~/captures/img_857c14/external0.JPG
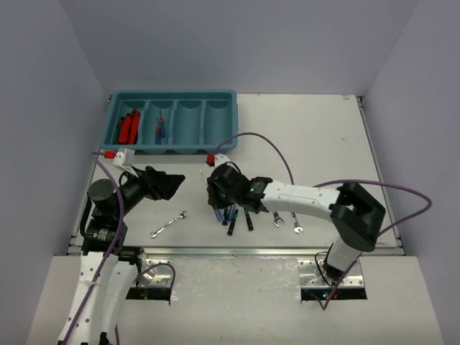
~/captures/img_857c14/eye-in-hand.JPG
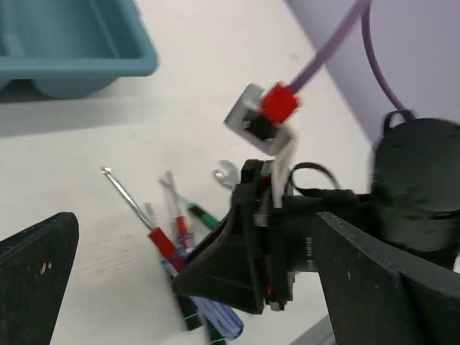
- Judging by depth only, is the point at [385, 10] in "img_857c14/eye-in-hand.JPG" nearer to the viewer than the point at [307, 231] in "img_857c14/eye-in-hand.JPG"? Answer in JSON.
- {"result": false}
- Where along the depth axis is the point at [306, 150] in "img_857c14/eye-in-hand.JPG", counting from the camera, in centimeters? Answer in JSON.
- {"result_cm": 67.5}
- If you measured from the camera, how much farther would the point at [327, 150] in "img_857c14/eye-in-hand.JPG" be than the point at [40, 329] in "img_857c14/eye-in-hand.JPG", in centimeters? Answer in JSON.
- {"result_cm": 60.4}
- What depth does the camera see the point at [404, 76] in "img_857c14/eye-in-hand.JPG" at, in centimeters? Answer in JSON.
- {"result_cm": 81.5}
